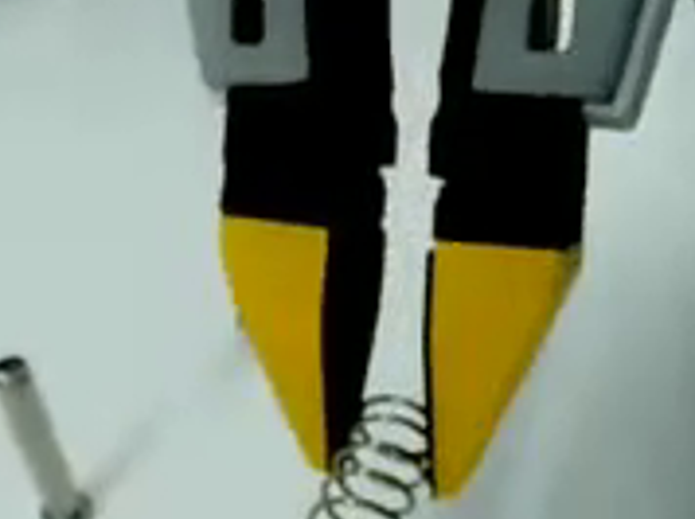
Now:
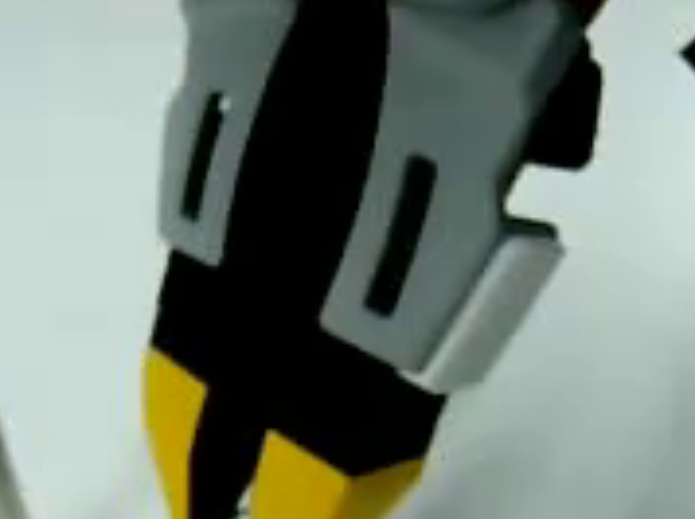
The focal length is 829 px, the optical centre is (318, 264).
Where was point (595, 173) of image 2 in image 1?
hidden
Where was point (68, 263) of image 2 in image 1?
out of view
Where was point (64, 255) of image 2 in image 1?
out of view
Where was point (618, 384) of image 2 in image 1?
hidden
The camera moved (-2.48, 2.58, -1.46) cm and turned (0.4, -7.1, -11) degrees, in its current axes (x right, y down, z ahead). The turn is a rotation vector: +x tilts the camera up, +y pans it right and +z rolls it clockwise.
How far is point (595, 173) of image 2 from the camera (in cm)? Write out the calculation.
Match in image 1: hidden, so can't triangulate
Depth ≈ 42.7 cm
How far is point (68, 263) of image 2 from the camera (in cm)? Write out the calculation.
Match in image 1: out of view, so can't triangulate
Depth ≈ 34.0 cm
